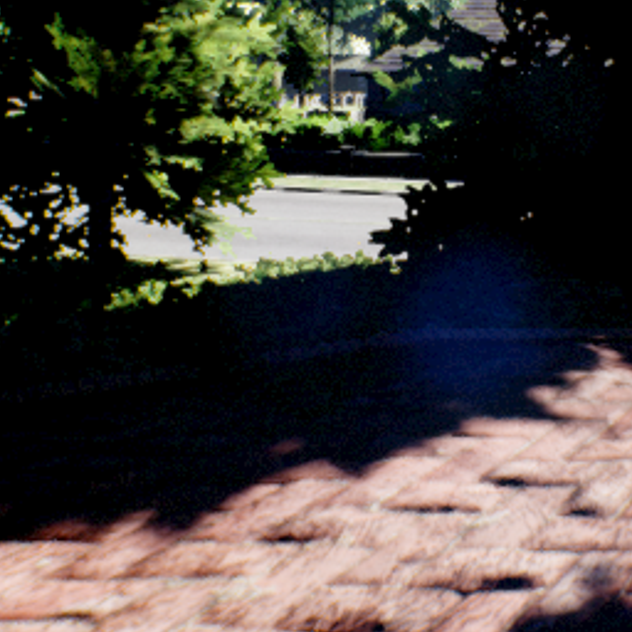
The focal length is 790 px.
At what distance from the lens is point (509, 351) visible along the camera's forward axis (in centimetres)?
434

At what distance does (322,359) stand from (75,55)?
13.0 ft

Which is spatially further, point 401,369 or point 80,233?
point 80,233

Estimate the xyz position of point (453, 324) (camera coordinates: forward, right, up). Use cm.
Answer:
(500, 88, -4)

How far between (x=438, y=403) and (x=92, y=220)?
5314mm

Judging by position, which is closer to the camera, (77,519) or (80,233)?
(77,519)

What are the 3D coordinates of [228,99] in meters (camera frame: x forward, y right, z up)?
(8.25, -0.89, 2.27)

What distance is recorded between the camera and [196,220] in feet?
27.2

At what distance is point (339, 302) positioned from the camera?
5.42m

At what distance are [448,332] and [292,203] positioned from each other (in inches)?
634

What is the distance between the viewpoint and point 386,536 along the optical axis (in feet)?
8.92

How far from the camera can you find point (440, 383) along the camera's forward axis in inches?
155

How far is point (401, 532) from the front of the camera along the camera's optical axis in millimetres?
2739

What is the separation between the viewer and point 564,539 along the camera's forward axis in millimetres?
2635

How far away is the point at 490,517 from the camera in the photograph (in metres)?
2.79

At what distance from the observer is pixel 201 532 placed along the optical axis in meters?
2.82

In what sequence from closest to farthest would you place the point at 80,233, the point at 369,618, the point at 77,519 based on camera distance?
the point at 369,618
the point at 77,519
the point at 80,233

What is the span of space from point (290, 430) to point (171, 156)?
4.94 m

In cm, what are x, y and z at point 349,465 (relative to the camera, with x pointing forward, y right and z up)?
(319, 15, -55)

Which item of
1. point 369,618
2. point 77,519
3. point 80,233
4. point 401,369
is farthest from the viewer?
point 80,233

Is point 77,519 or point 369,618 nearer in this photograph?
point 369,618

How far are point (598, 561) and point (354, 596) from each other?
762 mm

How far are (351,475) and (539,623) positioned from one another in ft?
3.28
